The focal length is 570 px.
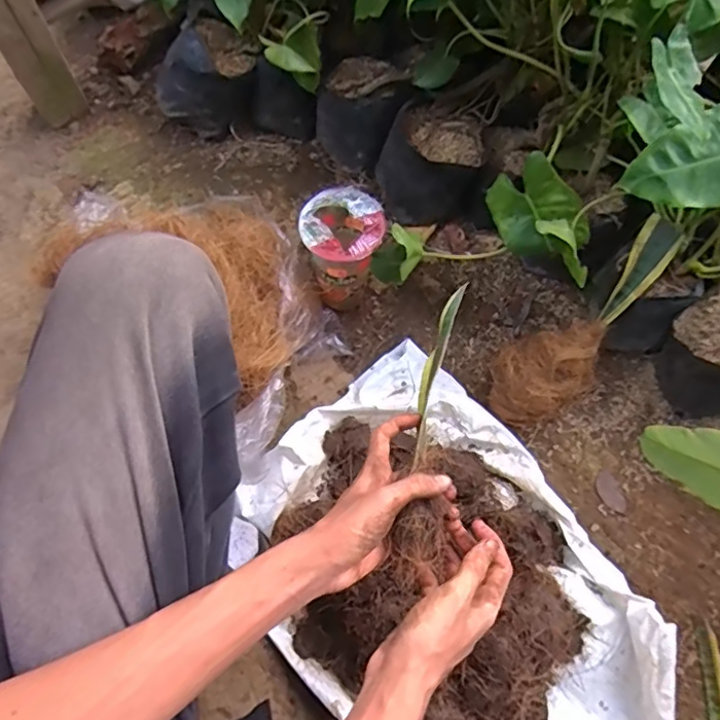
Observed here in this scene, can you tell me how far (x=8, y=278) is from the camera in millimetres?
794

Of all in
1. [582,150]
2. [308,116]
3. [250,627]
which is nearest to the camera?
[250,627]

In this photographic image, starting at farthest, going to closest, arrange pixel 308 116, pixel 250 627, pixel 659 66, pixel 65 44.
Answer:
pixel 65 44 → pixel 308 116 → pixel 659 66 → pixel 250 627

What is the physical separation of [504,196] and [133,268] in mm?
436

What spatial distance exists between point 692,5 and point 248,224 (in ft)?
1.476

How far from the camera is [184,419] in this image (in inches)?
13.79

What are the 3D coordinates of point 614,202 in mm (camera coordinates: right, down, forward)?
(301, -187, 677)

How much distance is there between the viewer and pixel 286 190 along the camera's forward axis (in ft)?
2.725

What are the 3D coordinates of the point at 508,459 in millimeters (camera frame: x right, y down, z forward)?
(175, 117, 674)

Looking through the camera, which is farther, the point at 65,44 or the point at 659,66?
the point at 65,44

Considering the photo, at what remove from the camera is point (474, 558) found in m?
0.423

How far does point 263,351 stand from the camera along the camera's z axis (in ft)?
1.855

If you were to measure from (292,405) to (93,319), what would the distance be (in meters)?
0.401

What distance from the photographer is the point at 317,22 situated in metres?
0.694

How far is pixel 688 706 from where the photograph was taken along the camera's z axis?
0.595 meters

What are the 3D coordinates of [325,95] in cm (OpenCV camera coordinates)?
(-4.6, -35.3, 76.3)

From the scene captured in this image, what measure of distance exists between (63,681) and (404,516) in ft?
0.796

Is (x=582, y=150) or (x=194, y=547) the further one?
(x=582, y=150)

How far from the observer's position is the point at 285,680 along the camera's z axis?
0.605m

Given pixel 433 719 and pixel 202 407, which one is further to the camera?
pixel 433 719

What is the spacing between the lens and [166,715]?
0.342 m

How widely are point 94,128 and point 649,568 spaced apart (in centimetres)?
96.8

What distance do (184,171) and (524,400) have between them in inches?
22.56
